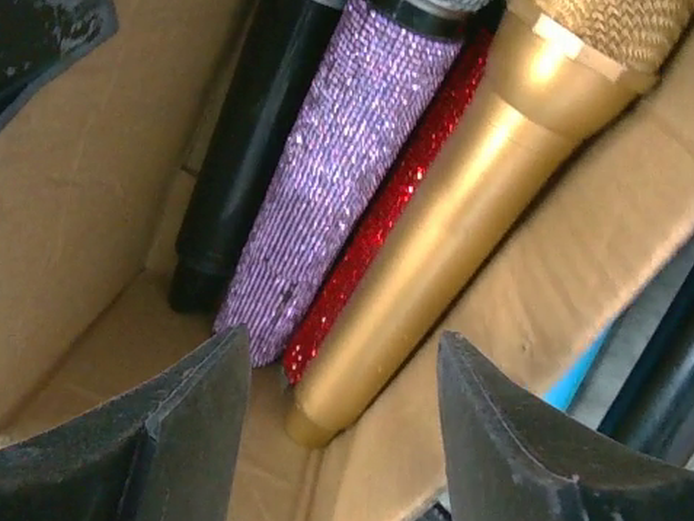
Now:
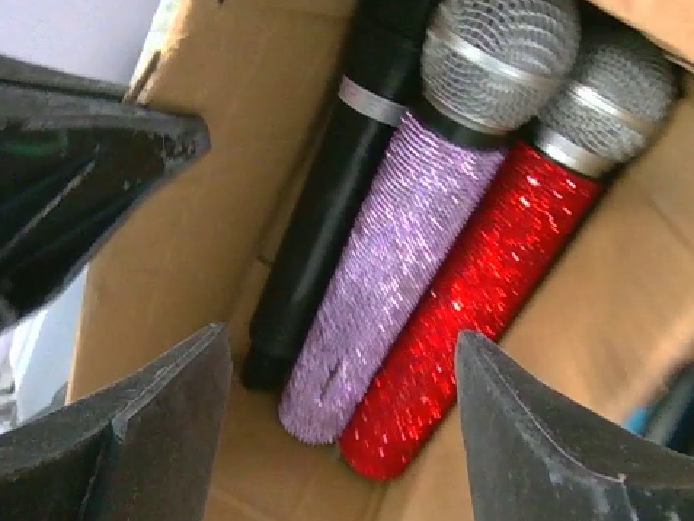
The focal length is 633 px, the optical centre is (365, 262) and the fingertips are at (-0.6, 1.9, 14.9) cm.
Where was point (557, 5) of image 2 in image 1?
out of view
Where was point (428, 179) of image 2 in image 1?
[376, 75]
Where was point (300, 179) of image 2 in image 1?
[227, 74]
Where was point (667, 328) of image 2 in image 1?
[656, 230]
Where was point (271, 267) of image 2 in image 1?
[197, 177]
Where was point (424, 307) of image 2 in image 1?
[370, 219]
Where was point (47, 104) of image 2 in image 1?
out of view
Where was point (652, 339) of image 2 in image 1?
[639, 245]
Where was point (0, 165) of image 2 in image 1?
out of view
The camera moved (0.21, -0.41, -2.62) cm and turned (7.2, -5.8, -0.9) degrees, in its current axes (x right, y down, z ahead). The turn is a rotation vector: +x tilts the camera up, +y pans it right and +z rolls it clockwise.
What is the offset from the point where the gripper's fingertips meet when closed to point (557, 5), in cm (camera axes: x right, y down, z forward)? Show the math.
Match in image 1: out of view, so can't triangulate
Depth ≈ 19.9 cm
Right of the camera = (x - centre x) · depth / focal length = (557 - 365) · 19.9 / 633 = 6.0 cm
Down from the camera = (y - centre y) · depth / focal length = (5 - 262) · 19.9 / 633 = -8.1 cm
Offset = (right, down, depth) - fingertips = (6.0, -8.1, 19.9) - (-0.6, 1.9, 14.9) = (6.6, -10.0, 5.0) cm
Between the fingers? no
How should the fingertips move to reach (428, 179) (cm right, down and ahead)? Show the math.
Match in image 1: (376, 75)
Lens distortion: small, but the parallax is too slight for a reliable depth
Depth ≈ 23.4 cm
Right of the camera = (x - centre x) · depth / focal length = (428 - 365) · 23.4 / 633 = 2.3 cm
Down from the camera = (y - centre y) · depth / focal length = (179 - 262) · 23.4 / 633 = -3.1 cm
Offset = (right, down, depth) - fingertips = (2.3, -3.1, 23.4) - (-0.6, 1.9, 14.9) = (2.9, -5.0, 8.5) cm
Between the fingers? no
